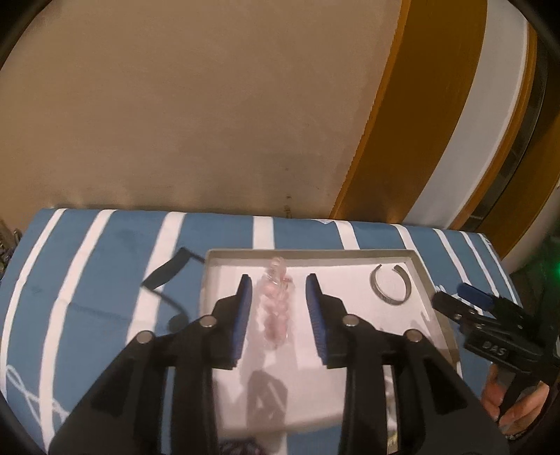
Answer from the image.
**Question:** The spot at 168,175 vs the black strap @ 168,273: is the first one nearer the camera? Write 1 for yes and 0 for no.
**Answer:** 0

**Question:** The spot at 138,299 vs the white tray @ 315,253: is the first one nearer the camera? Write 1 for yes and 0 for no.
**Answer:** 1

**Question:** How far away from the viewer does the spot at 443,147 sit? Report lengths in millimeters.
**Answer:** Roughly 269 millimeters

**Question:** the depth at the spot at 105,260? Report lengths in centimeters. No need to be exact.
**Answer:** Roughly 21 centimeters

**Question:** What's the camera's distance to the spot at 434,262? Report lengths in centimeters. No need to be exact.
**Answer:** Roughly 32 centimeters

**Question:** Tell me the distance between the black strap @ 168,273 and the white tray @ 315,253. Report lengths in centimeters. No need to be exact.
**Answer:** Roughly 18 centimeters

